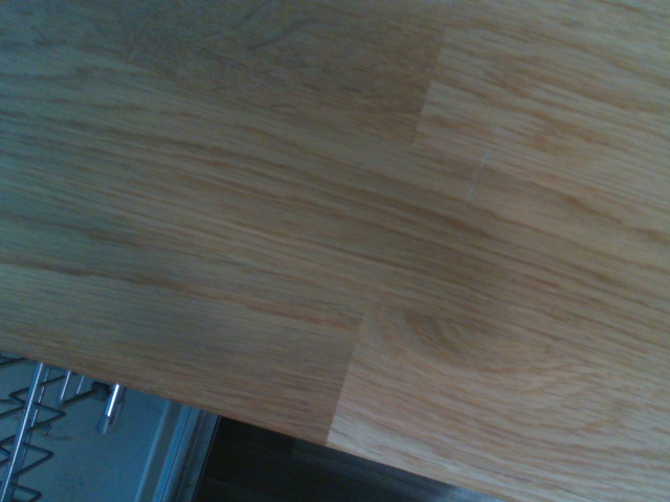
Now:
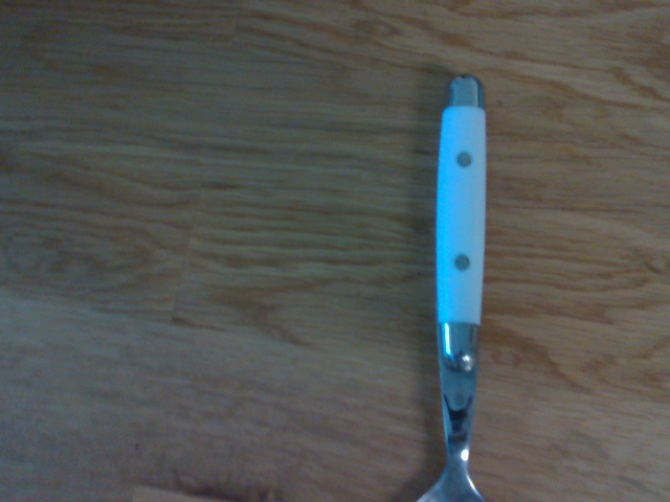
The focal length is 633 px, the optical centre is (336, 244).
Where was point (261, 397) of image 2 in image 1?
out of view
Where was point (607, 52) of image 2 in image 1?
out of view
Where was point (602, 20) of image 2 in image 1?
out of view
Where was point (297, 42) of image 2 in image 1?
out of view
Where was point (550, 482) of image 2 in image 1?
out of view
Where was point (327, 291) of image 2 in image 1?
out of view
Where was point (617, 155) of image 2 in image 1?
out of view
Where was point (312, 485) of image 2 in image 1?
out of view
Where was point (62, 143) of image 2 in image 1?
out of view
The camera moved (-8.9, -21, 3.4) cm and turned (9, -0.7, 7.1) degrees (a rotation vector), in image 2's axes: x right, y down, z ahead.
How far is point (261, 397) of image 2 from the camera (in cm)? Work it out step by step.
In image 1: out of view, so can't triangulate
Depth by eye ≈ 20.6 cm
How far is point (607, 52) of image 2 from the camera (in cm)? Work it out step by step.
In image 1: out of view, so can't triangulate
Depth by eye ≈ 23.0 cm
